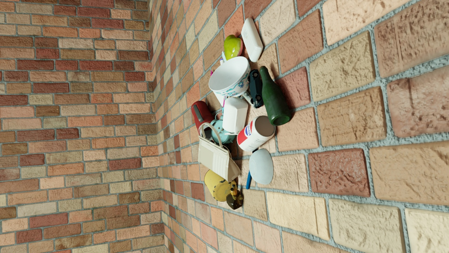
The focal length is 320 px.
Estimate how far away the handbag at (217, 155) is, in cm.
112.3
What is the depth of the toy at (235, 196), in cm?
111.9
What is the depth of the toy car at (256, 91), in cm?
93.4
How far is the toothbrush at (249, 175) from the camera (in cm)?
102.5
